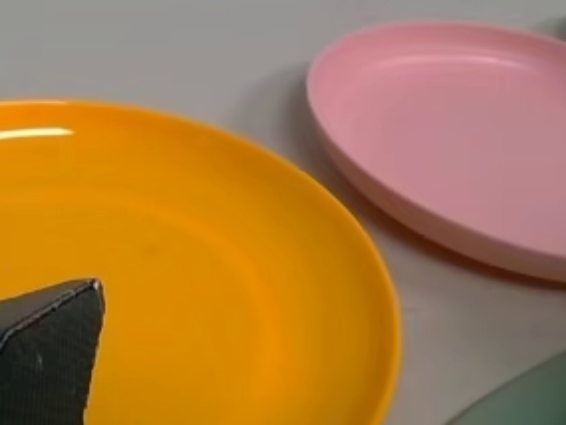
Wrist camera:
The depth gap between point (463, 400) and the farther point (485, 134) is 130 mm.
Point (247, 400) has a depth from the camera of 209 mm.
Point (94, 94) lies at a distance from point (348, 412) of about 193 mm.
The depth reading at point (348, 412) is 203 mm.
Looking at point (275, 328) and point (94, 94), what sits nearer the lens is point (275, 328).
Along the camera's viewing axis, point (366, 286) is 238 mm out.
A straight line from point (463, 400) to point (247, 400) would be 61 mm long.
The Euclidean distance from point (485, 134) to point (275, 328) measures 166 mm.
